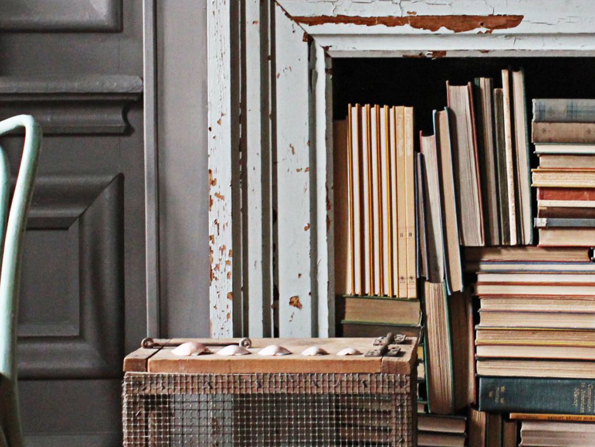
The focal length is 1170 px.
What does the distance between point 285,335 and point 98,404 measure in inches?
17.4

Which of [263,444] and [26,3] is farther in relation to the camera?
[26,3]

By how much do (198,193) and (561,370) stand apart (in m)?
0.80

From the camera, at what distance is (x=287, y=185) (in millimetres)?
2323

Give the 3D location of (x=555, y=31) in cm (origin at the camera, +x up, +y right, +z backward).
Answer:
(37, 50, -223)

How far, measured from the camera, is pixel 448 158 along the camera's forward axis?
2296mm

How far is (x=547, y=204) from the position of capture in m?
2.24

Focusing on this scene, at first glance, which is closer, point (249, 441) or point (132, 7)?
point (249, 441)

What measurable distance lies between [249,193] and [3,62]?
594 millimetres

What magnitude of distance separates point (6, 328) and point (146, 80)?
0.57 metres

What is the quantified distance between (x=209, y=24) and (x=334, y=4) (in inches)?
9.7

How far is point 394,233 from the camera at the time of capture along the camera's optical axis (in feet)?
7.61

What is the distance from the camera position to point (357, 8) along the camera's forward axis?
2.29 metres

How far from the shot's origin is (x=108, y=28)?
2.45m

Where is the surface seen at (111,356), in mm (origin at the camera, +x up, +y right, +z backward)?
(-276, -380, -2477)

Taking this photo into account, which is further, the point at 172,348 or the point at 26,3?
the point at 26,3

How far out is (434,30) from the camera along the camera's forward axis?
7.43 ft

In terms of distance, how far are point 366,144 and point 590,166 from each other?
1.46ft

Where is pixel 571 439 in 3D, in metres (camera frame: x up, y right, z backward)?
(-0.42, 0.54, -2.24)

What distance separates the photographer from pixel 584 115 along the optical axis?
2.23 m

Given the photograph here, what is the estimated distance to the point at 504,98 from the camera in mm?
2289
